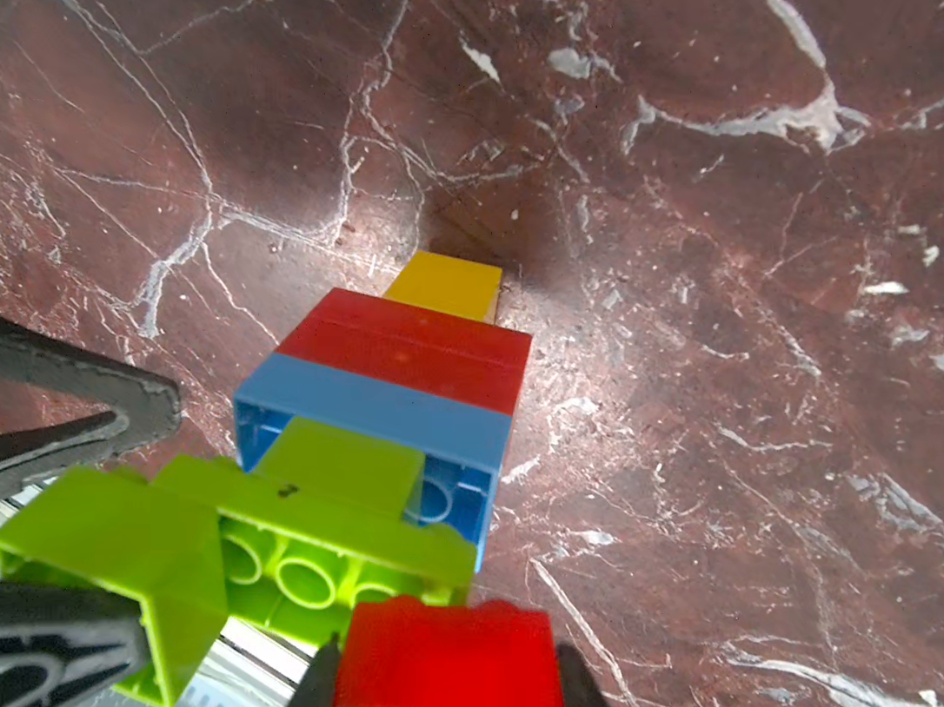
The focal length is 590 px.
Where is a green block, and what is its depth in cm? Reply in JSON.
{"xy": [105, 531], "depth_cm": 10.7}
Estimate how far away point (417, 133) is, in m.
0.201
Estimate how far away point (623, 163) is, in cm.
18.9
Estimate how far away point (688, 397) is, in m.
0.217
